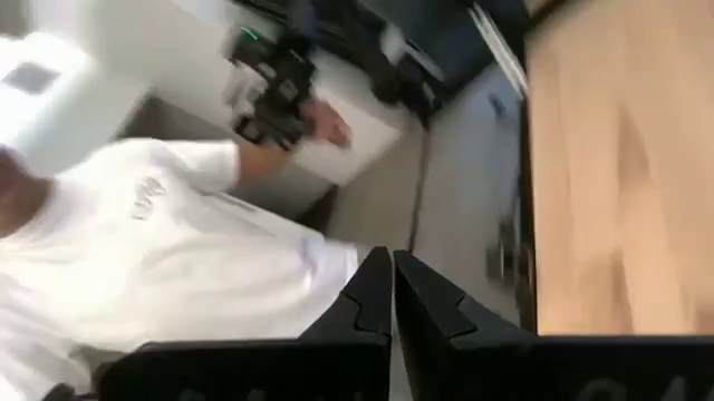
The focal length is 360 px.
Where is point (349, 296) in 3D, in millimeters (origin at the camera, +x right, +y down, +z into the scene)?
(-3, 20, 73)

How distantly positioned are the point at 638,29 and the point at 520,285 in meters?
0.341

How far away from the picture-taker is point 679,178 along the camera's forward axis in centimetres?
32.4

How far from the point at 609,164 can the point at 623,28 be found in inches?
7.79

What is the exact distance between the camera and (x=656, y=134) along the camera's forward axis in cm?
36.0

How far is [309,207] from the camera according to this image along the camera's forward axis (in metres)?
3.223

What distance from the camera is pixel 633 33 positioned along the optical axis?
17.13 inches

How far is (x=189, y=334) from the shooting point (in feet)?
1.796

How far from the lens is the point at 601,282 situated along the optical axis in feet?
1.138

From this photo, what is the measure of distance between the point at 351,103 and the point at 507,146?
251.8 centimetres

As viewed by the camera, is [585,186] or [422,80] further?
[422,80]

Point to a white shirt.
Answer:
(146, 256)

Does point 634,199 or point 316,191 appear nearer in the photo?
point 634,199

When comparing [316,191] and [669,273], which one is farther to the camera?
[316,191]

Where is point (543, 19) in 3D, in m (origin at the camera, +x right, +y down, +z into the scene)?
(0.303, -0.304, 0.603)

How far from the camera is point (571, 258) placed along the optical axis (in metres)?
0.384

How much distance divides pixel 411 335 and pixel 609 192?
0.389 metres

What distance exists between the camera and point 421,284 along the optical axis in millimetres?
80
